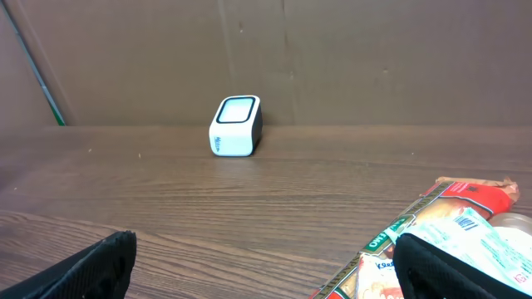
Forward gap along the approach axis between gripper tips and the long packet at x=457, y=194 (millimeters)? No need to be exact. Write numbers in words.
One hundred eighty-two millimetres.
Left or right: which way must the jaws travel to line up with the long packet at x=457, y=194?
Right.
